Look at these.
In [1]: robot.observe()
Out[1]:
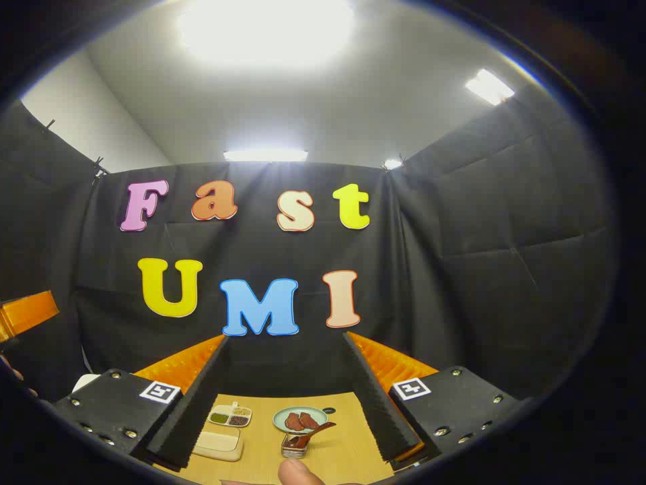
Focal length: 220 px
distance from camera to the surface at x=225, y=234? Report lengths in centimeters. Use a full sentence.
From where the picture was taken, the surface at x=225, y=234 is about 93.1 centimeters away.

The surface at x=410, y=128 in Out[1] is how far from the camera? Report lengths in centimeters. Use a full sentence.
The surface at x=410, y=128 in Out[1] has a depth from the camera of 242.4 centimeters.

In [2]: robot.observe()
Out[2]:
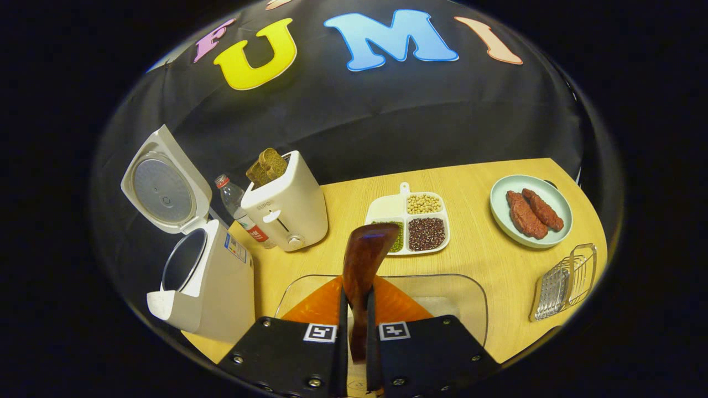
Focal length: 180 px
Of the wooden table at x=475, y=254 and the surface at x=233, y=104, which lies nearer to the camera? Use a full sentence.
Between the wooden table at x=475, y=254 and the surface at x=233, y=104, the one closer to the camera is the wooden table at x=475, y=254.

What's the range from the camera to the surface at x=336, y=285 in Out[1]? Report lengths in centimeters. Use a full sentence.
Along the camera's viewing axis, the surface at x=336, y=285 in Out[1] is 100.6 centimeters out.

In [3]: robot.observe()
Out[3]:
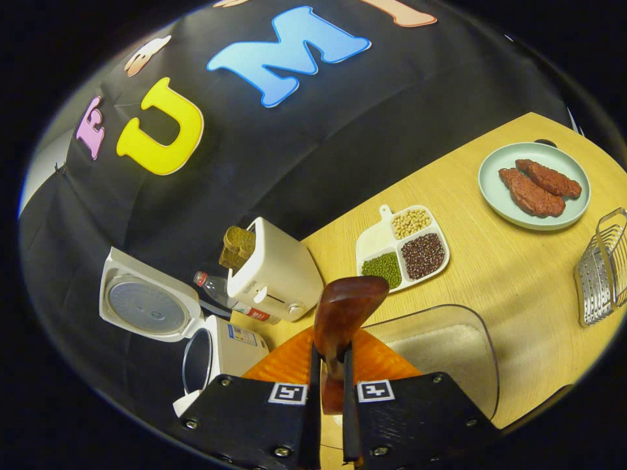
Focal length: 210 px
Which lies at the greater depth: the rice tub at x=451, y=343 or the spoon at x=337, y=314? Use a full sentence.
Between the rice tub at x=451, y=343 and the spoon at x=337, y=314, the greater distance from the camera belongs to the rice tub.

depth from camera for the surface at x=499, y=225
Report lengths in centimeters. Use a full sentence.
From the lens, the surface at x=499, y=225 is about 21.7 centimeters away.

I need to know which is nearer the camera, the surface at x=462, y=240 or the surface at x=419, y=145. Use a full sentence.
Checking the surface at x=462, y=240 against the surface at x=419, y=145, the one with less depth is the surface at x=462, y=240.

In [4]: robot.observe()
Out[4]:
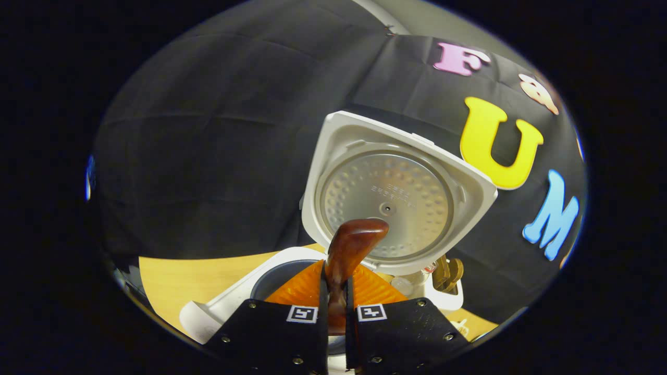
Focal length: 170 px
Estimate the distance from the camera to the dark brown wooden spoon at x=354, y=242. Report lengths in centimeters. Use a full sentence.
Measured from the camera, the dark brown wooden spoon at x=354, y=242 is 8.2 centimeters away.

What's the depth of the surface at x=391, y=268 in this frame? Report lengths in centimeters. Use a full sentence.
The surface at x=391, y=268 appears at a camera distance of 23.3 centimeters.

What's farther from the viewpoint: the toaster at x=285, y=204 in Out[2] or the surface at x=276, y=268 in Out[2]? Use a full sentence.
Between the toaster at x=285, y=204 in Out[2] and the surface at x=276, y=268 in Out[2], the greater distance from the camera belongs to the surface at x=276, y=268 in Out[2].

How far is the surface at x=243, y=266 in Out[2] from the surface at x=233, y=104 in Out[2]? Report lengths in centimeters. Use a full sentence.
Between the surface at x=243, y=266 in Out[2] and the surface at x=233, y=104 in Out[2], the distance is 57.6 centimeters.

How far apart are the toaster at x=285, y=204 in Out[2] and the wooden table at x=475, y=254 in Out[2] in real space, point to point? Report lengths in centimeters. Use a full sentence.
Taking depth into account, the toaster at x=285, y=204 in Out[2] and the wooden table at x=475, y=254 in Out[2] are 33.1 centimeters apart.

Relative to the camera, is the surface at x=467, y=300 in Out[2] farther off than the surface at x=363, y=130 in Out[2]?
nope

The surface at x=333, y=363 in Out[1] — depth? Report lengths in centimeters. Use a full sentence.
The surface at x=333, y=363 in Out[1] appears at a camera distance of 90.5 centimeters.

